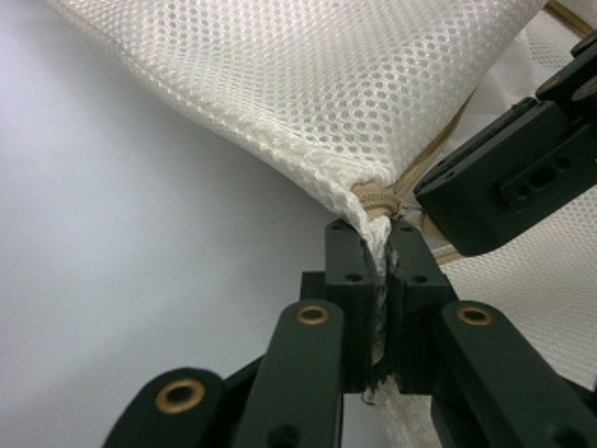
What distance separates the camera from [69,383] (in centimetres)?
12.5

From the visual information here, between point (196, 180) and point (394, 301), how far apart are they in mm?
137

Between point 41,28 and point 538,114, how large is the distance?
10.76 inches

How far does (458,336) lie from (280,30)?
139 millimetres

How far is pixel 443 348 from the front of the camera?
0.065 meters

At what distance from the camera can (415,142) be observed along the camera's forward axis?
0.379 ft

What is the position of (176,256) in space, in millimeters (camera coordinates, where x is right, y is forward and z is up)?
(-47, 163, -13)

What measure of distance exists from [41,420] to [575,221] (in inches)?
8.98

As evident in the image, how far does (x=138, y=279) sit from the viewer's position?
0.502ft

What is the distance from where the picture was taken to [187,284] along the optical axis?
0.511 feet

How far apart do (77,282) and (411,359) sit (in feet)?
0.396

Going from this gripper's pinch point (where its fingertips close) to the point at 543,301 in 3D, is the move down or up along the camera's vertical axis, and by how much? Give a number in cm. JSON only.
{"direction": "down", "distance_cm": 2.7}

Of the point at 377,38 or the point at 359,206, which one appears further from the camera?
the point at 377,38

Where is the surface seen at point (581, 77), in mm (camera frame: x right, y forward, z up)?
(76, 102, 39)

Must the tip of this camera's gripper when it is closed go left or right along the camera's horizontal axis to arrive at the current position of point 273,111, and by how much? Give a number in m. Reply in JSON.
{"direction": "left", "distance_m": 0.027}

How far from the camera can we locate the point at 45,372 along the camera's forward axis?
12.5 cm

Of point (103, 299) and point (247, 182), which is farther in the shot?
point (247, 182)

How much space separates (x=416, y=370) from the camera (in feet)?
0.249

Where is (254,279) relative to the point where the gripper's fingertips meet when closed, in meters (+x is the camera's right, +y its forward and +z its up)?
(-0.037, 0.052, -0.014)

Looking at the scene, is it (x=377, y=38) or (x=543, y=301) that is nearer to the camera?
(x=377, y=38)

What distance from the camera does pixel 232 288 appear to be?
159 millimetres

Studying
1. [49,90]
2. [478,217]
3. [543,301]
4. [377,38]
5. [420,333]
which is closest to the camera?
[420,333]

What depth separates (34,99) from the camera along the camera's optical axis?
20.6 centimetres

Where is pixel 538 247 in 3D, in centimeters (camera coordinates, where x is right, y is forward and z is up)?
(11.4, 18.2, -1.1)

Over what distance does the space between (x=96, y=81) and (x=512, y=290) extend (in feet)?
0.770

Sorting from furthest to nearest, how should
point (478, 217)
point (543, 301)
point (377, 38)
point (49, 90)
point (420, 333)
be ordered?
point (49, 90), point (543, 301), point (377, 38), point (478, 217), point (420, 333)

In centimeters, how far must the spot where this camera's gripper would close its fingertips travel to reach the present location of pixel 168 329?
7.6
